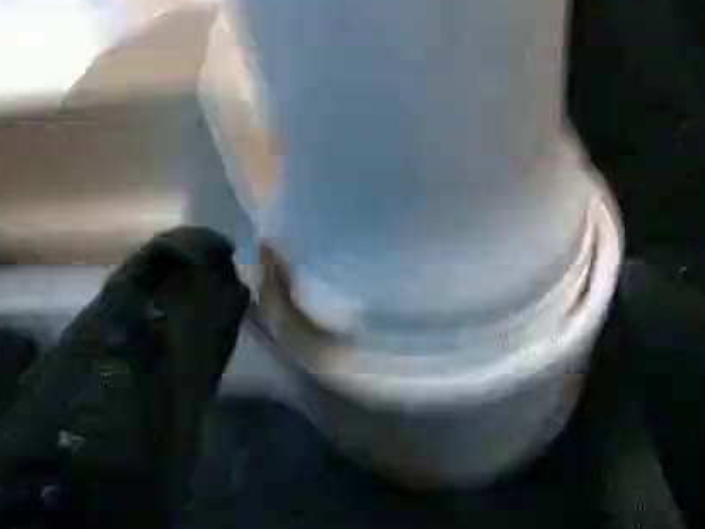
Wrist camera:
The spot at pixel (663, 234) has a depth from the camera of 5.8 inches.
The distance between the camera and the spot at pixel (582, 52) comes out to 7.7 inches.
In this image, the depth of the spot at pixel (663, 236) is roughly 5.7 inches.
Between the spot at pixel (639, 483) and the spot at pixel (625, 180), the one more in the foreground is the spot at pixel (639, 483).
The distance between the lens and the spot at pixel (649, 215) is 5.9 inches.
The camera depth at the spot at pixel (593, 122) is 6.9 inches.
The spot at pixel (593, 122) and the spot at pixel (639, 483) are 3.8 inches apart.
